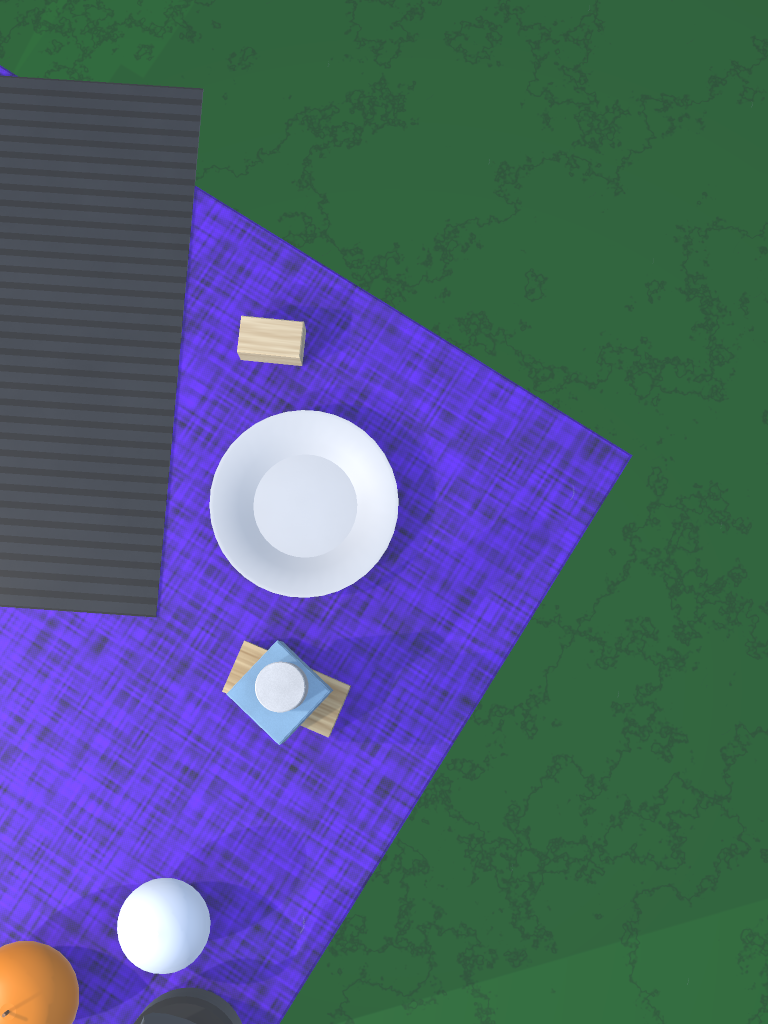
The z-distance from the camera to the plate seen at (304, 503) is 103.7 centimeters.
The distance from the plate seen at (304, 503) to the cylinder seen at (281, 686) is 18.0 centimeters.
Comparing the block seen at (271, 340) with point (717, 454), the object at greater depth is point (717, 454).
